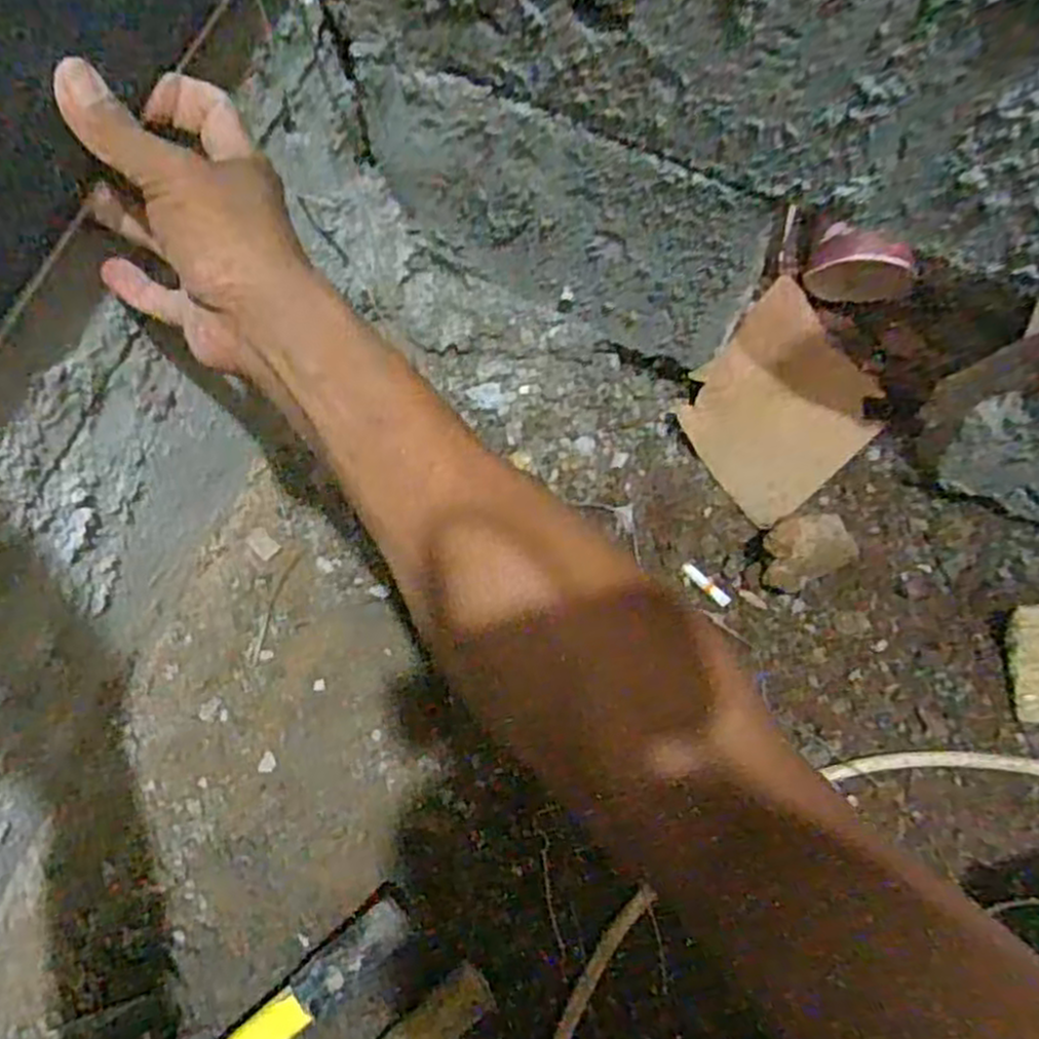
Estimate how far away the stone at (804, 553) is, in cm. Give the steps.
Endpoints: (763, 552), (859, 552)
Physical span: about 6.8 cm
Span in pixels = 859 - 763 = 96 px
Focal length: about 810 px
Depth = focal length * physical span / span in pixels = 810 * 6.8 / 96 = 57.4 cm
